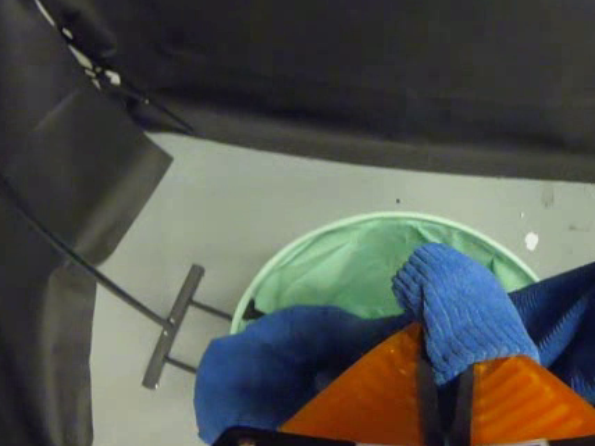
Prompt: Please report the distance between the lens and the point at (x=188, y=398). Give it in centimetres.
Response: It's 79.0 centimetres away.

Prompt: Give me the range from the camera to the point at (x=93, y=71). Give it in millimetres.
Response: Estimated at 799 millimetres.

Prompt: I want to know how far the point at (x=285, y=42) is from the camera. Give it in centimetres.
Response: The depth is 71.4 centimetres.

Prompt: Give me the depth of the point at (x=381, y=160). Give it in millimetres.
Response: About 1044 millimetres from the camera.

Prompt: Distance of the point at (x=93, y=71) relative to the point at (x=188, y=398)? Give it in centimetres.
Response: The distance is about 72.1 centimetres.

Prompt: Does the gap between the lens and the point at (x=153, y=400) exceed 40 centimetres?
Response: Yes

